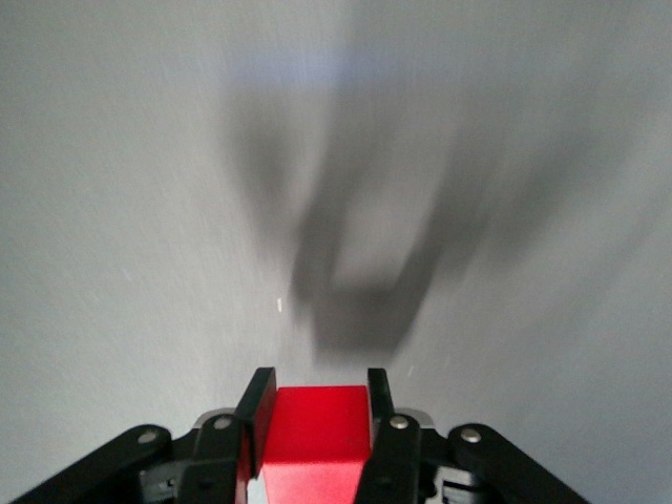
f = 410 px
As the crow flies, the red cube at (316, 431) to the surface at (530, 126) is 13 centimetres.
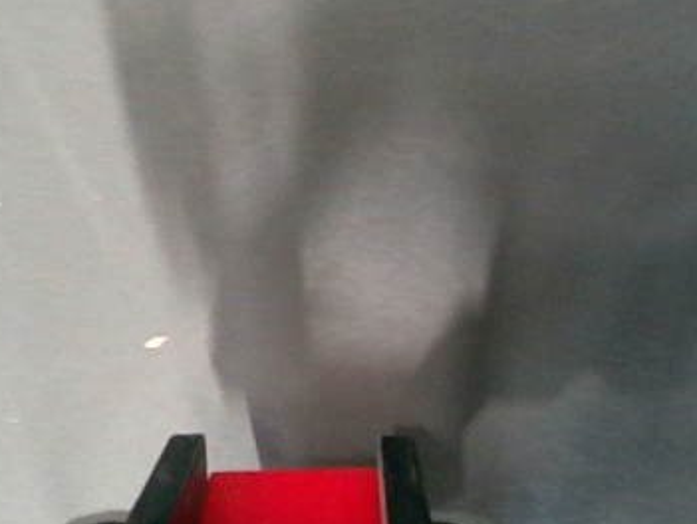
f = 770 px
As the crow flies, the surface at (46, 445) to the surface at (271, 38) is 12 centimetres.
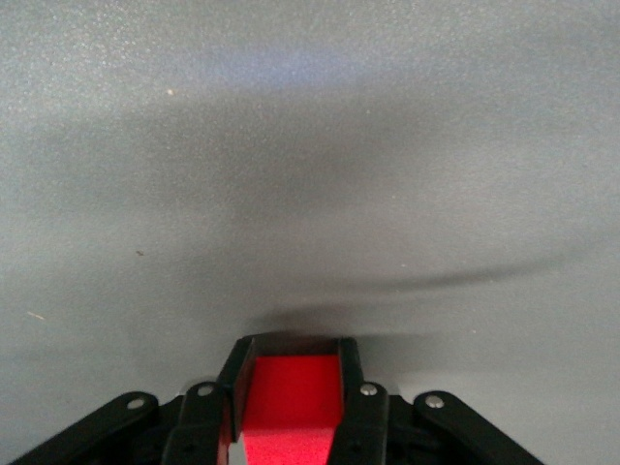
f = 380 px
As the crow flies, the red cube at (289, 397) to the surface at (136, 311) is 7 centimetres.
